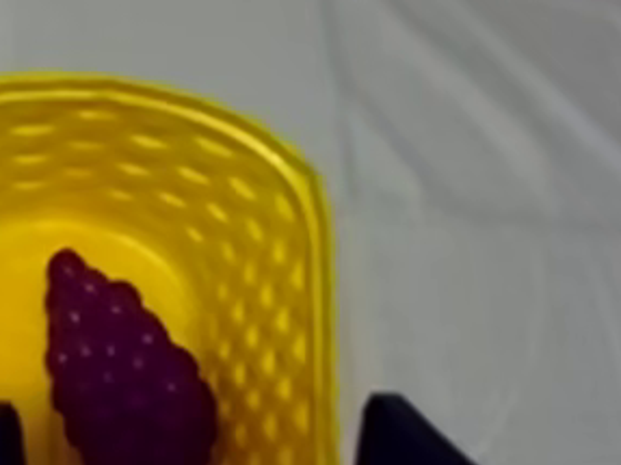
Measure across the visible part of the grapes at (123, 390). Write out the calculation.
Physical size ≈ 6.3 cm
Endpoints: (68, 437), (179, 344)
Apparent size = √((179 - 68)² + (437 - 344)²) = 145 px
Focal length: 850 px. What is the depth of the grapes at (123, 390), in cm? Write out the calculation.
Distance = focal length × physical size / apparent size = 850 × 6.3 / 145 = 36.9 cm
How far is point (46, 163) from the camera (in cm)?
35.8
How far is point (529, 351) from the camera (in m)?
0.447
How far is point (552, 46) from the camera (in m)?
0.551
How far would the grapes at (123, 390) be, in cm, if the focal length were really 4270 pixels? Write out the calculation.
Distance = focal length × physical size / apparent size = 4270 × 6.3 / 145 = 185.5 cm
